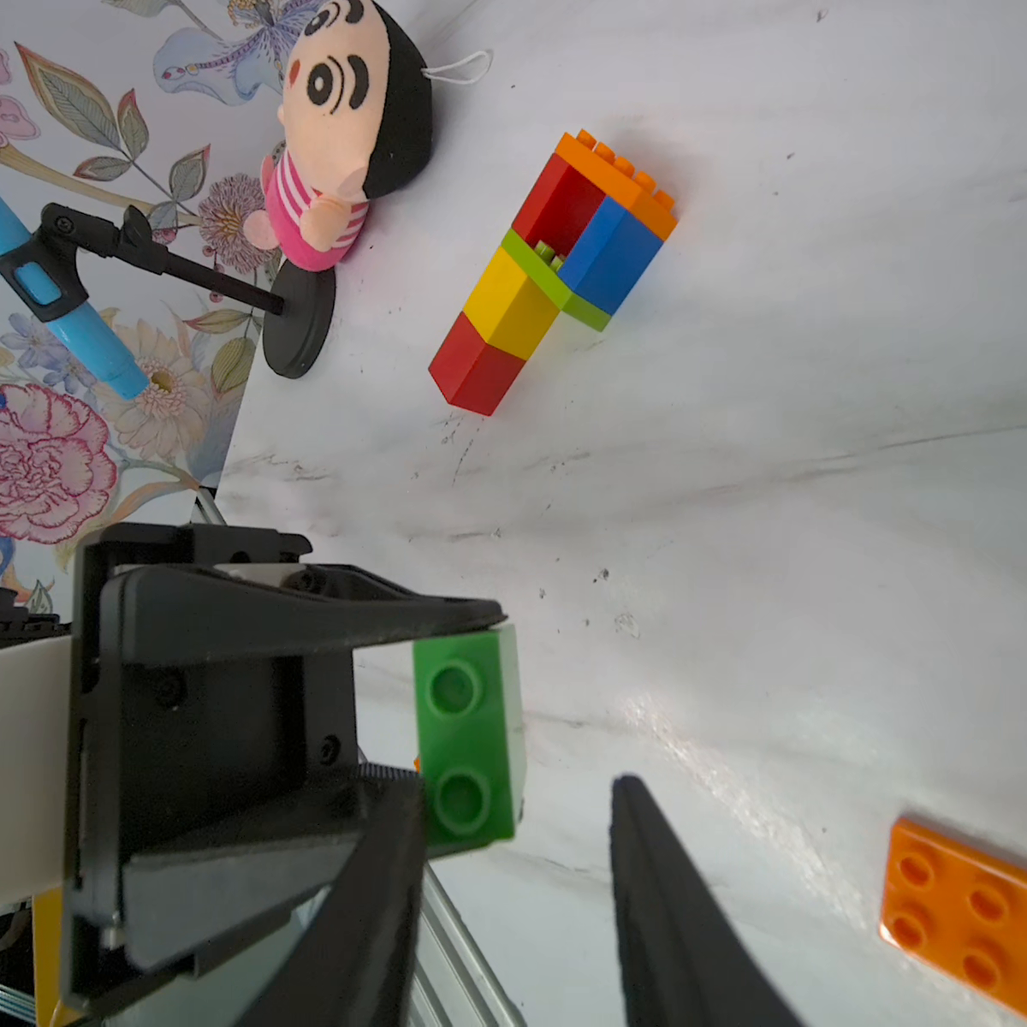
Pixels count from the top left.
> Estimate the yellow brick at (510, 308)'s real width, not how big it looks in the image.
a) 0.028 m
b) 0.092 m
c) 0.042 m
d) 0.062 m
c) 0.042 m
